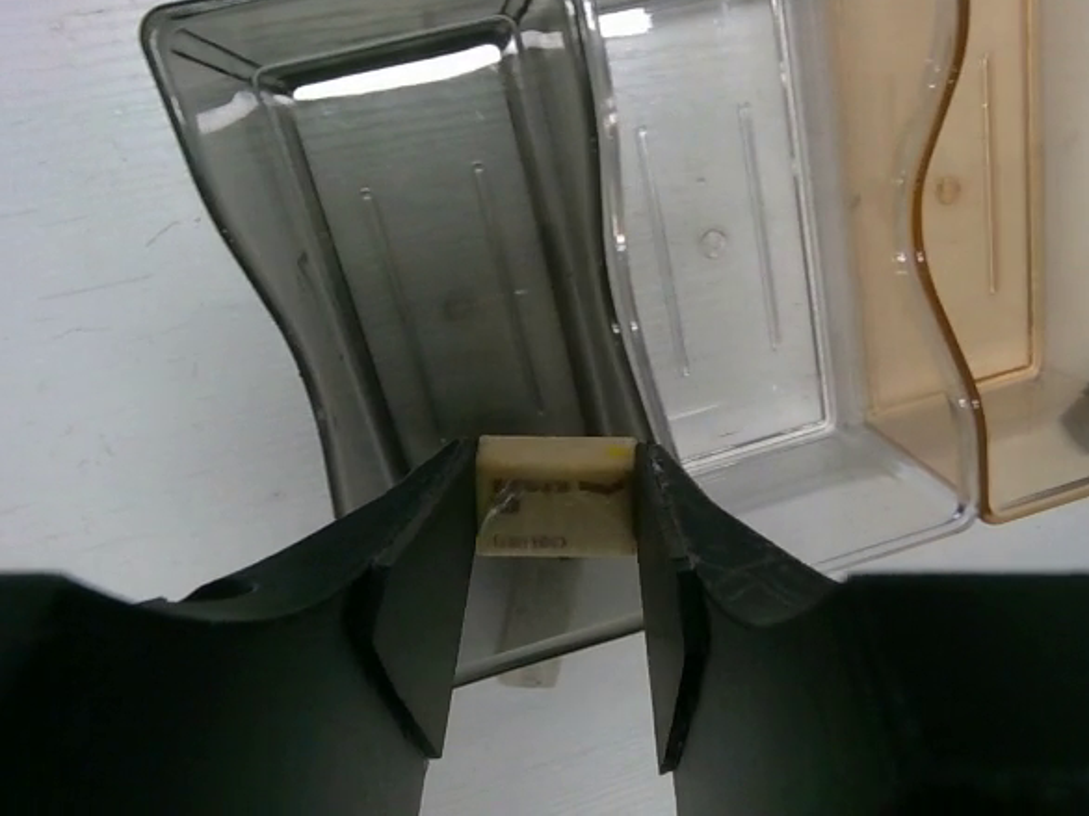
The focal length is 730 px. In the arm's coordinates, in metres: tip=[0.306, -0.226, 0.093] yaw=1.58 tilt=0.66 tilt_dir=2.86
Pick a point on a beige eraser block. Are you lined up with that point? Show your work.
Beige eraser block: at (554, 495)
Going straight down, the gripper lands at: (554, 459)
Gap right in the image ≈ -0.001 m
Gap up in the image ≈ -0.005 m
Image right, in the arm's axes = (cos(yaw), sin(yaw)) = (cos(1.58), sin(1.58)) = (-0.009, 1.000)
Image up, in the arm's axes = (-sin(yaw), cos(yaw)) = (-1.000, -0.009)
Move = gap right × image right + gap up × image up = -0.001 × (-0.009, 1.000) + (-0.005) × (-1.000, -0.009) = (0.005, -0.001) m
New position = tip + move = (0.306, -0.226) + (0.005, -0.001) = (0.311, -0.227) m
Distance to move = √(0.005² + (-0.001)²) = 0.005 m
Lined up (within 0.02 m)? 0.005 < 0.02, so yes
